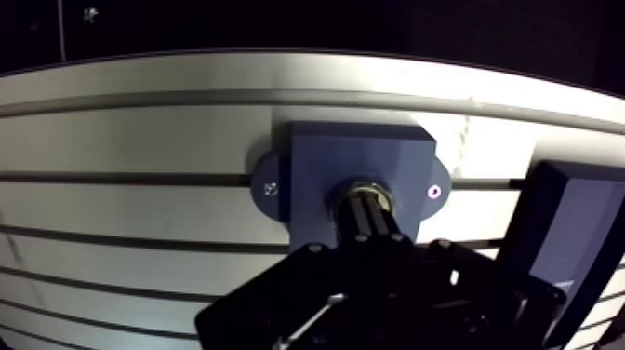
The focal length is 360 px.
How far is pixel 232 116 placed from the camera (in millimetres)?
191

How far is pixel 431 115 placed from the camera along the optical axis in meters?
0.19

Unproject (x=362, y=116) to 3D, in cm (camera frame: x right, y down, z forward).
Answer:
(3.5, -3.4, 19.2)

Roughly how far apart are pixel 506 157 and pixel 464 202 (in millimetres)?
41

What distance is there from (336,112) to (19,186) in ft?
0.77

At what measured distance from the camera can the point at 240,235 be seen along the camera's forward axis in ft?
0.74

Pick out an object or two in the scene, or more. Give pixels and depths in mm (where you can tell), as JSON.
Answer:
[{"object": "blue-grey housing", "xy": [314, 162], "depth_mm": 178}, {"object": "metallic bearing ring", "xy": [352, 193]}]

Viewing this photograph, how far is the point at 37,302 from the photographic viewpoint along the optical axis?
0.26 meters

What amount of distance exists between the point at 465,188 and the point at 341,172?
0.311 feet

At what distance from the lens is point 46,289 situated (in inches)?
9.95

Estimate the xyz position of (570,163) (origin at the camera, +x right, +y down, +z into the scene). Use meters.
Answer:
(0.195, -0.011, 0.202)

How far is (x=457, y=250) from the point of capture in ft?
0.41

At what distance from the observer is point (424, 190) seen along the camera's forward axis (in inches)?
7.30

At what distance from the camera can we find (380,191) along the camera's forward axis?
0.589ft

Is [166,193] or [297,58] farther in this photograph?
[166,193]

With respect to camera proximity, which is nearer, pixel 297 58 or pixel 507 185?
pixel 297 58

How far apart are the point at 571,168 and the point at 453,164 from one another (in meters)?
0.09
